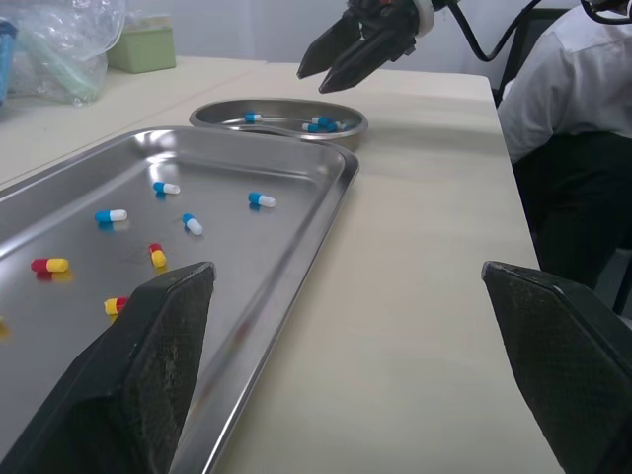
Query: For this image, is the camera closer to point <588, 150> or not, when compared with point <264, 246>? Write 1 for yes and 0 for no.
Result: 0
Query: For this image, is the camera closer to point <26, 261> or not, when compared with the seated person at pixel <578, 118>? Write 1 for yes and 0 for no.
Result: 1
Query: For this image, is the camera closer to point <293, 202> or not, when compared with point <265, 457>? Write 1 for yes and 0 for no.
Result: 0
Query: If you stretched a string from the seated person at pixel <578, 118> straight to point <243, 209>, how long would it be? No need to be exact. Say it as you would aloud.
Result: eighty-four centimetres
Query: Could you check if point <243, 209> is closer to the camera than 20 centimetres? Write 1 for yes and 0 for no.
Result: 0
